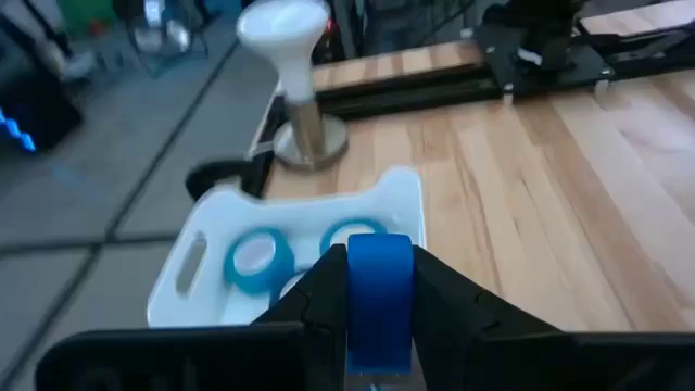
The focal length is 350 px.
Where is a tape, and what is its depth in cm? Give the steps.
Location: (258, 260)
Edges: (225, 279), (289, 247)
Span in the image = √((289 − 225)² + (279 − 247)²) = 72 px
Real span ≈ 6.5 cm
Distance = focal length × real span ÷ span in the image = 350 × 6.5 ÷ 72 = 31.6 cm
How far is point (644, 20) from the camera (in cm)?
50.1
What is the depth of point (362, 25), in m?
2.24
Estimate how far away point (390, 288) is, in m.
0.09
